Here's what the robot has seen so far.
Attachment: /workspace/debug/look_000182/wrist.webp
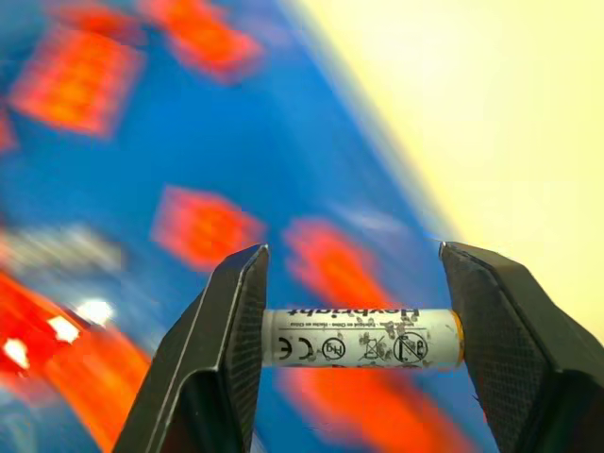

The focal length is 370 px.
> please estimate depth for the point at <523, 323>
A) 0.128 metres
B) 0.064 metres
B) 0.064 metres
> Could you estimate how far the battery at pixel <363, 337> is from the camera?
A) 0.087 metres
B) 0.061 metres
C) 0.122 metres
A) 0.087 metres
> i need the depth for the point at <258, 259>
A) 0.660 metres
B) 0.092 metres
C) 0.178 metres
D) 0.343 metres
B) 0.092 metres
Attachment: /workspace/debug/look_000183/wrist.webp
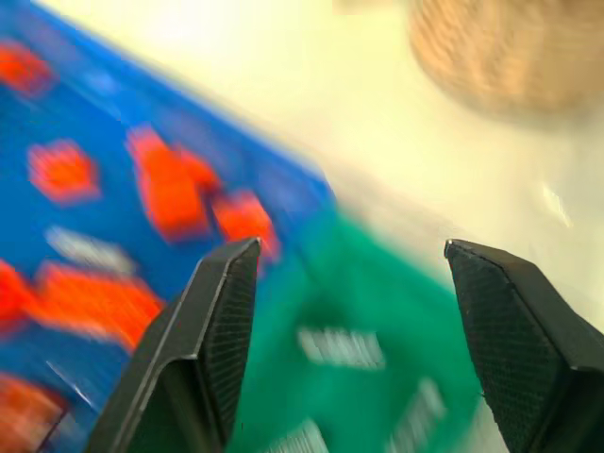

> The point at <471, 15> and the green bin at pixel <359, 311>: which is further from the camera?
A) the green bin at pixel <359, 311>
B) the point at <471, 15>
B) the point at <471, 15>
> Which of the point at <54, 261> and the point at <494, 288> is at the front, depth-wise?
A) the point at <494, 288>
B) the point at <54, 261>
A) the point at <494, 288>
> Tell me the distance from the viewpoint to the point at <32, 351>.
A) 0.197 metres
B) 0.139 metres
A) 0.197 metres
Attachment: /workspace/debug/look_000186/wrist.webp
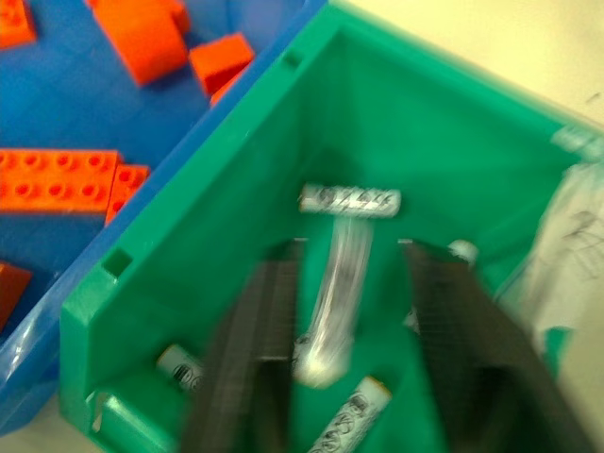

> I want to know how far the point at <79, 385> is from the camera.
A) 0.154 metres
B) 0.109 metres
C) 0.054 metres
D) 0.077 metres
B) 0.109 metres
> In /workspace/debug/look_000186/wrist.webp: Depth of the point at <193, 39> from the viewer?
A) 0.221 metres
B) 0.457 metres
A) 0.221 metres
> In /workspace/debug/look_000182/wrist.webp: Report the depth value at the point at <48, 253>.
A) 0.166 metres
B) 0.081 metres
A) 0.166 metres
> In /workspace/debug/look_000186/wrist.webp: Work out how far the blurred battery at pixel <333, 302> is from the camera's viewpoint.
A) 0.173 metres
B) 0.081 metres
A) 0.173 metres
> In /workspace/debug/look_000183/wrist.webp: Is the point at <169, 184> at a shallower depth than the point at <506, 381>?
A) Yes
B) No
B) No
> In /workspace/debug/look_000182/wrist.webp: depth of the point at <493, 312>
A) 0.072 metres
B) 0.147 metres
A) 0.072 metres
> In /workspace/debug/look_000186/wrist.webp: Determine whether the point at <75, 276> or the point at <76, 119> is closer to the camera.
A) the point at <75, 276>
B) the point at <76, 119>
A) the point at <75, 276>
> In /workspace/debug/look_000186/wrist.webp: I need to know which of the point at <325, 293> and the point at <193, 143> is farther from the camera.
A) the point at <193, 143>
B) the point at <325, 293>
B) the point at <325, 293>
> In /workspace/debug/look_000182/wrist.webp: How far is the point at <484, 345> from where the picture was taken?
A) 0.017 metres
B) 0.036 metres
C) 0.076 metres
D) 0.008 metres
C) 0.076 metres
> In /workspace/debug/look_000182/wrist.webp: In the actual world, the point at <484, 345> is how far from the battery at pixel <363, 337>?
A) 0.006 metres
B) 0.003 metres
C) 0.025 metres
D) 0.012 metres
C) 0.025 metres
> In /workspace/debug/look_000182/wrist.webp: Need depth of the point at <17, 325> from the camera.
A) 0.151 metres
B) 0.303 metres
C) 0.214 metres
A) 0.151 metres
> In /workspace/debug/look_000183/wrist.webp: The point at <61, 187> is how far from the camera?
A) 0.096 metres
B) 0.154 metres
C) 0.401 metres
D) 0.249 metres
D) 0.249 metres
